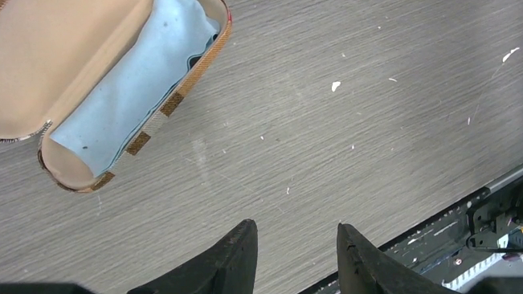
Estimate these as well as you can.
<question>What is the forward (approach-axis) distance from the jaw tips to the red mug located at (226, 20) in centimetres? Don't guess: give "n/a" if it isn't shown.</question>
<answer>n/a</answer>
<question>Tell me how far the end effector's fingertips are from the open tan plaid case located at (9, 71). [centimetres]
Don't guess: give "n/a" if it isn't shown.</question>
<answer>Around 19.2 centimeters</answer>
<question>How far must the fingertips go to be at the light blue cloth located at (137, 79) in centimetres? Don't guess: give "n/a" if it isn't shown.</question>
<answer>Around 15.8 centimeters</answer>
